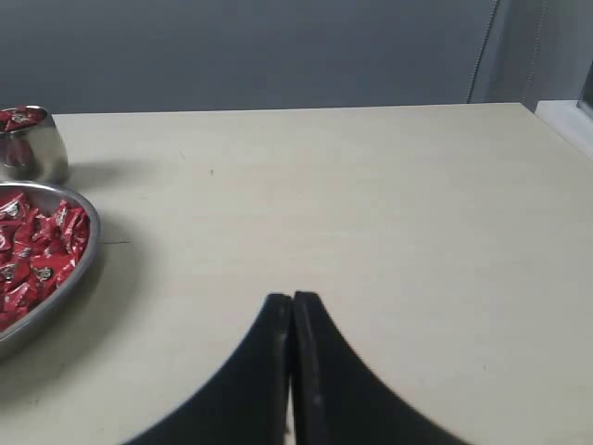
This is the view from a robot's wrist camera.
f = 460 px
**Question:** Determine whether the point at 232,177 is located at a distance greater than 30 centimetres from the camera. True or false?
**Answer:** True.

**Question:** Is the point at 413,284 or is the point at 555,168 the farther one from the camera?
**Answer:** point at 555,168

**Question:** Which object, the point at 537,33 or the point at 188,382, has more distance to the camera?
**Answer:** point at 537,33

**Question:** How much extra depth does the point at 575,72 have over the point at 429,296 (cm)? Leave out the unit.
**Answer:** 43.0

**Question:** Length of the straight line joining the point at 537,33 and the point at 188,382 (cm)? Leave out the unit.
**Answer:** 89.2

